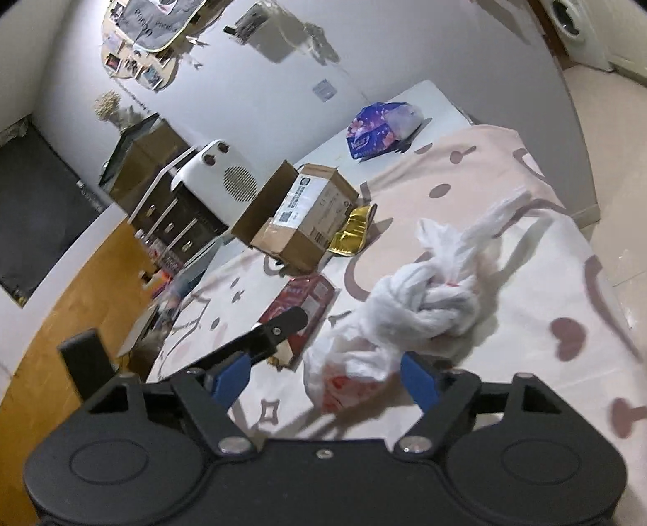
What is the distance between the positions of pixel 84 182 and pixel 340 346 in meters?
1.605

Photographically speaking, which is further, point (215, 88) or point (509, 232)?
point (215, 88)

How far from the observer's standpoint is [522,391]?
71 mm

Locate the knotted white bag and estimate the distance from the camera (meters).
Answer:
(403,319), 0.159 meters

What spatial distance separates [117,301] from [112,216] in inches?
16.16

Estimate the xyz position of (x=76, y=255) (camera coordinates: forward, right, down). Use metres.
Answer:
(0.973, -1.019, -0.047)

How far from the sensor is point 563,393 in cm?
10.1

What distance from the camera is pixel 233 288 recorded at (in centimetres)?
50.4

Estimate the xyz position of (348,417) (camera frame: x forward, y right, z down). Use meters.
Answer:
(0.183, 0.016, 0.100)

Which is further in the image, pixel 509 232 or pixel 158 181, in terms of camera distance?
pixel 158 181

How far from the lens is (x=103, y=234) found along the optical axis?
1.106 metres

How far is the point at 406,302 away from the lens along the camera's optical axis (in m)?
0.163

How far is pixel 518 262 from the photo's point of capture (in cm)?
17.0

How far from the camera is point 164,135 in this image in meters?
0.893

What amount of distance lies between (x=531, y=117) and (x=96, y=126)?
1.600 metres

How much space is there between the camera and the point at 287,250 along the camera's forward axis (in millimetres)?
332

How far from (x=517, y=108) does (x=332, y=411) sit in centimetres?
94.2

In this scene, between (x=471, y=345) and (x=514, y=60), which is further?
(x=514, y=60)
